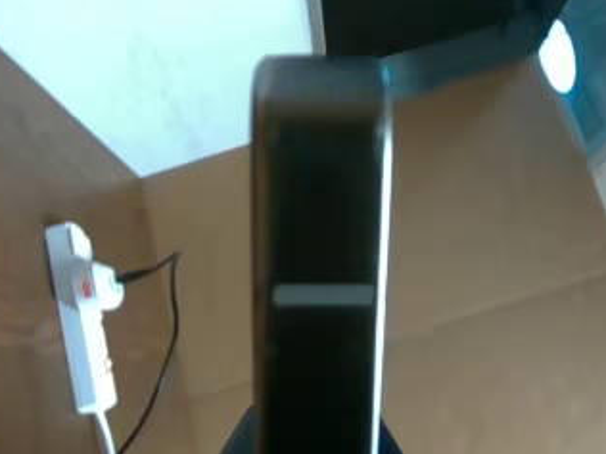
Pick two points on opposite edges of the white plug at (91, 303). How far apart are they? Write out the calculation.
Actual size ~ 20.4 cm
Edges: (76, 225), (111, 407)
Size in pixels = sqrt((111 - 76)**2 + (407 - 225)**2) = 185 px
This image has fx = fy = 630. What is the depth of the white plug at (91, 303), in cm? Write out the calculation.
Depth = focal length * actual size / size in pixels = 630 * 20.4 / 185 = 69.5 cm
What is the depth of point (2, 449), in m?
0.49
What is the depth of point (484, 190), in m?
1.08
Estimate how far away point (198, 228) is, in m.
1.14
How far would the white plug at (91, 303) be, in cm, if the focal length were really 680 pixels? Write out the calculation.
Depth = focal length * actual size / size in pixels = 680 * 20.4 / 185 = 75.0 cm
